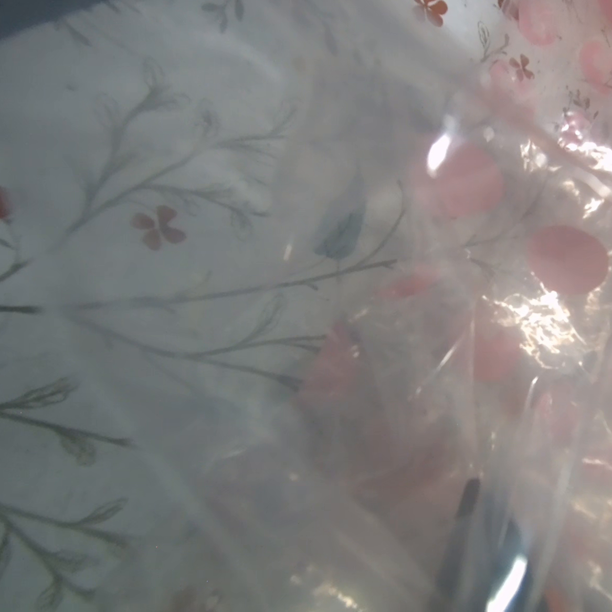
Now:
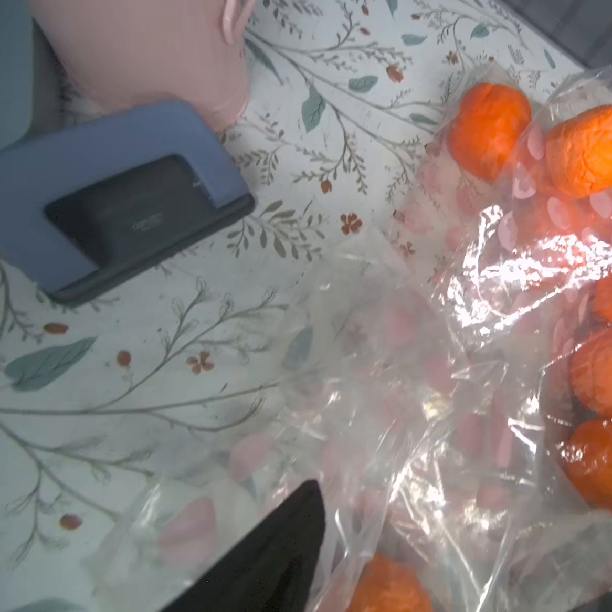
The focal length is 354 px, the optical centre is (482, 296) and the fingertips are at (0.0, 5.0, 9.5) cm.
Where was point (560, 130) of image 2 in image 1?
out of view
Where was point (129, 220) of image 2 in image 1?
out of view
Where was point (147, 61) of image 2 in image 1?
out of view
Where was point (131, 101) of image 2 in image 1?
out of view
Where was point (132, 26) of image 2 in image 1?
out of view
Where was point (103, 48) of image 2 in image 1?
out of view
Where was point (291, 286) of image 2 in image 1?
[324, 107]
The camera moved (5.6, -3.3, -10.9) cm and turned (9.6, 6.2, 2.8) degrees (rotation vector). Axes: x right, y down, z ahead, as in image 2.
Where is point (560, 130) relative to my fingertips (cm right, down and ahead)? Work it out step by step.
Match in image 1: out of view, so can't triangulate
Depth ≈ 25.6 cm
Right of the camera ≈ 5.7 cm
Down from the camera ≈ -11.2 cm
Offset = (right, down, depth) - fingertips = (5.7, -11.2, 25.6) - (0.0, 5.0, 9.5) = (5.7, -16.2, 16.1) cm
Between the fingers? no
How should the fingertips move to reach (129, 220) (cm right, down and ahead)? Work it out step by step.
Match in image 1: out of view, so can't triangulate
Depth ≈ 19.3 cm
Right of the camera ≈ -19.3 cm
Down from the camera ≈ -3.9 cm
Offset = (right, down, depth) - fingertips = (-19.3, -3.9, 19.3) - (0.0, 5.0, 9.5) = (-19.3, -8.9, 9.8) cm
Between the fingers? no
